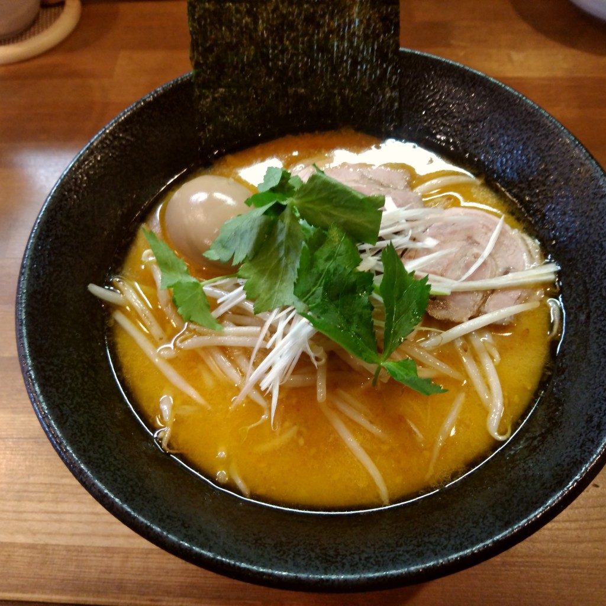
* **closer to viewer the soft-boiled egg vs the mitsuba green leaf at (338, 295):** The mitsuba green leaf
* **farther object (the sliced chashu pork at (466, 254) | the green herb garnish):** The sliced chashu pork
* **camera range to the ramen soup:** 254 mm
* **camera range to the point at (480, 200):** 290 mm
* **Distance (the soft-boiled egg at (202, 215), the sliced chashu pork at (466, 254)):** 97 mm
